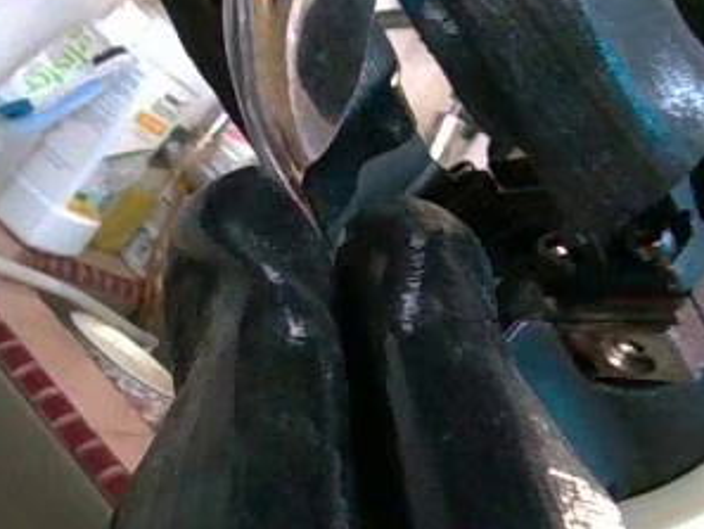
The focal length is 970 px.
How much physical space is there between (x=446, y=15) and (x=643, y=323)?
5.3 cm

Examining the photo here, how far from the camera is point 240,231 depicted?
0.315 feet

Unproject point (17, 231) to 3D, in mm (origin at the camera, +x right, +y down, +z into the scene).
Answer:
(-239, -24, 664)

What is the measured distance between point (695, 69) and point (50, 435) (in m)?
0.451

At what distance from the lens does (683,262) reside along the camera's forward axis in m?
0.117

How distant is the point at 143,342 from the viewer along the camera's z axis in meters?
0.741

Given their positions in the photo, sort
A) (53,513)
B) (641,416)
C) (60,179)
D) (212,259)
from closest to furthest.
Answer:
(212,259), (641,416), (53,513), (60,179)

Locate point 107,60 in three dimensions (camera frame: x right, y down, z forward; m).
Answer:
(-0.164, -0.137, 0.624)

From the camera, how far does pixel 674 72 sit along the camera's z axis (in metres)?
0.097

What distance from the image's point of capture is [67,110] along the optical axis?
628 millimetres

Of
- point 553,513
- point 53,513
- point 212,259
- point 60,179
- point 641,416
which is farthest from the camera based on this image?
point 60,179

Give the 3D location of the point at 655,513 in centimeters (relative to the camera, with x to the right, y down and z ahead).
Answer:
(4.2, 3.5, 14.0)

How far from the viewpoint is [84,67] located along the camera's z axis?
2.010 feet

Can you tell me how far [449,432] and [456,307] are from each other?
15 millimetres

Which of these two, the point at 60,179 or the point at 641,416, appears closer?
the point at 641,416

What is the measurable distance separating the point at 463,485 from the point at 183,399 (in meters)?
0.021

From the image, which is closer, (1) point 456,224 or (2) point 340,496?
(2) point 340,496

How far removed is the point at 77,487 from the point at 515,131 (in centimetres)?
43.3

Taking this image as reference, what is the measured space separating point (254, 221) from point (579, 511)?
0.155ft

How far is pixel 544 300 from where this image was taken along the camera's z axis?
13.2 cm

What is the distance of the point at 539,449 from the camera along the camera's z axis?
0.065 meters

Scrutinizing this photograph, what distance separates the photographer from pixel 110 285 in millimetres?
757

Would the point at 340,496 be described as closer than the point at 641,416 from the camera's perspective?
Yes
